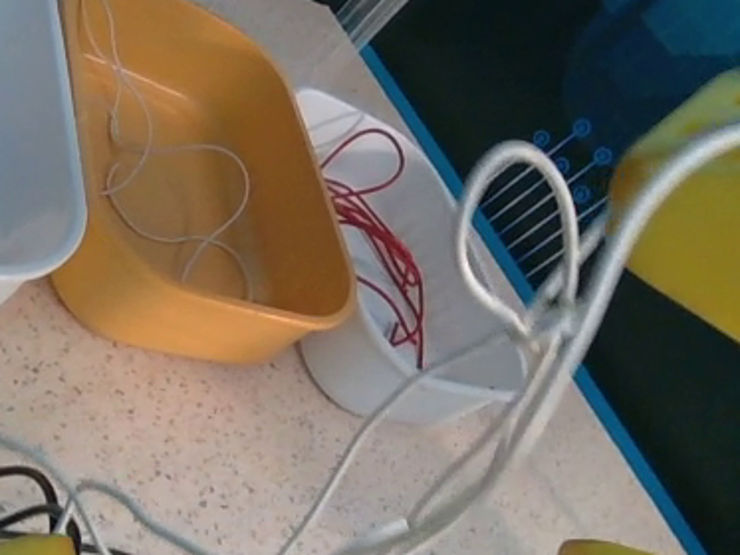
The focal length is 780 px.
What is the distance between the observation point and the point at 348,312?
40.4cm

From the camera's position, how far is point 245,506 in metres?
0.369

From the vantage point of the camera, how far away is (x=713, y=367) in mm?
751

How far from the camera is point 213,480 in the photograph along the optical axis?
0.364 metres

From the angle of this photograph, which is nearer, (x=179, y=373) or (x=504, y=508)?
(x=179, y=373)

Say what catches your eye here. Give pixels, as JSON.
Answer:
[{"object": "white cable", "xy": [548, 359]}, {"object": "white wire", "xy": [165, 169]}]

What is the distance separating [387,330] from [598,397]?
13.30 inches

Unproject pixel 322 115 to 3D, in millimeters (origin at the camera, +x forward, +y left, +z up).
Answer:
(573, 36, 119)

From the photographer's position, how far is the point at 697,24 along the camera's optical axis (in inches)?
29.40

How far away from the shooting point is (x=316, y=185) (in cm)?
46.5

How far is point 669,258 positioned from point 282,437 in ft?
1.063

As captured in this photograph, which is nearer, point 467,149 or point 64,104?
point 64,104

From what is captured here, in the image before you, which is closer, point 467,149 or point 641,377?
point 641,377

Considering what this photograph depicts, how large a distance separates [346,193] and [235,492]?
30.4cm

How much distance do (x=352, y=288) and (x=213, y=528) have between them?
5.71 inches

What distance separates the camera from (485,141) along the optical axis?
2.839 ft

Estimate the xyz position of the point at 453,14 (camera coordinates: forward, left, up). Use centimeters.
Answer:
(87.8, -9.1, 29.3)

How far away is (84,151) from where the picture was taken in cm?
33.2
